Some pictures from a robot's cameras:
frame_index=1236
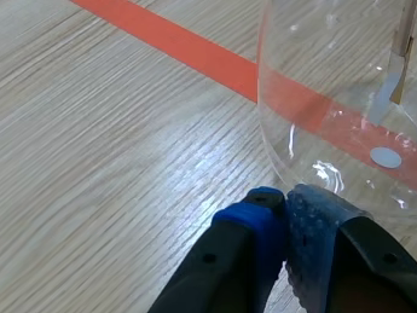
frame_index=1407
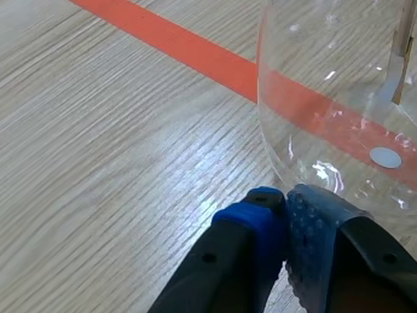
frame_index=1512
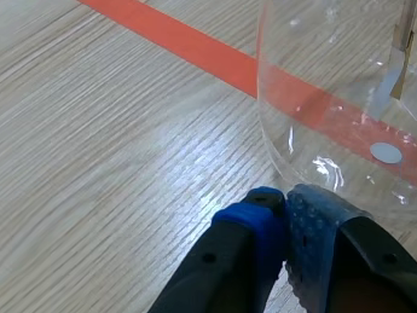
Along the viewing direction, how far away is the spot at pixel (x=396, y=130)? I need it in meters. 0.187 meters
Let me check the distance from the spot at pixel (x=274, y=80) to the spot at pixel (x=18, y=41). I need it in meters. 0.145 meters
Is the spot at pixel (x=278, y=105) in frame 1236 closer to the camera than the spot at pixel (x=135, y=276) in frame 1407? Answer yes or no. No
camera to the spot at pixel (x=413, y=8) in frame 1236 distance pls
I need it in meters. 0.136 meters
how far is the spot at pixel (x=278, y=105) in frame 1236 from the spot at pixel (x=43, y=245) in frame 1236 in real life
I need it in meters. 0.111 meters
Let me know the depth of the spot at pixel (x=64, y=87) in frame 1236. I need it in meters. 0.242 meters
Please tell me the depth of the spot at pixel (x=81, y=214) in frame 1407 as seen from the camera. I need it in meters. 0.190 meters
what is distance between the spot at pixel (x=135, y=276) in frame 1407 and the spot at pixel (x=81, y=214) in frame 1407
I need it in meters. 0.038 meters
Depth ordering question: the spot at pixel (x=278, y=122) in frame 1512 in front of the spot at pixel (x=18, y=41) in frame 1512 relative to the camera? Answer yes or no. Yes
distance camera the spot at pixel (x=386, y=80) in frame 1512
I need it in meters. 0.204 meters
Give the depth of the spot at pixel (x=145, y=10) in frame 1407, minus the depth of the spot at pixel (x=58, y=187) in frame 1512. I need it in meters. 0.074 meters
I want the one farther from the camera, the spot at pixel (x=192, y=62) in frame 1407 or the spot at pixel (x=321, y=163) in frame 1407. The spot at pixel (x=192, y=62) in frame 1407
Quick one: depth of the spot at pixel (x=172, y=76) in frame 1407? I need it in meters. 0.233 meters
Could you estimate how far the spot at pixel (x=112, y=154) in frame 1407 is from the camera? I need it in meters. 0.208 meters
